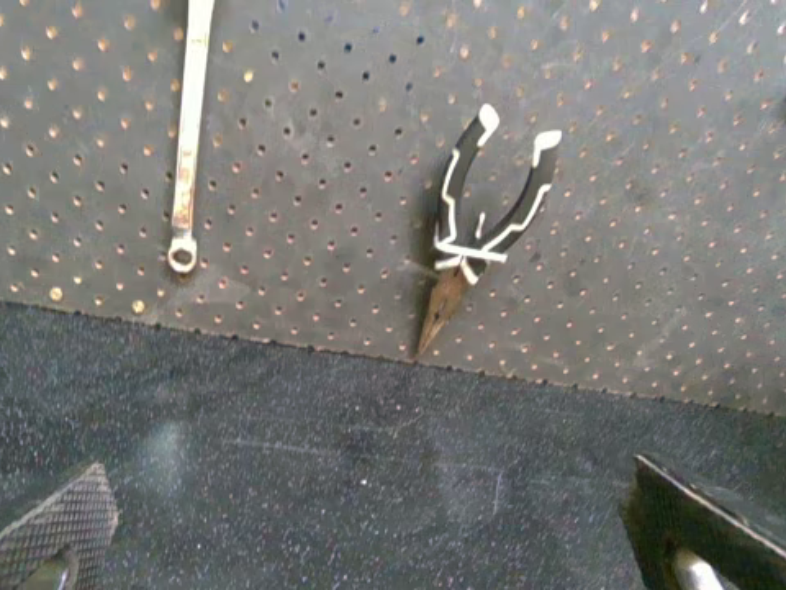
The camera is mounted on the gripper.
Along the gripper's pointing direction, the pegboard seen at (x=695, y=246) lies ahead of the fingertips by 0.282 meters.
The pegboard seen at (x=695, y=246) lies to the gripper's right.
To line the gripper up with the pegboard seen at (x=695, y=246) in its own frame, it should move 0.215 meters right and 0.057 meters down.
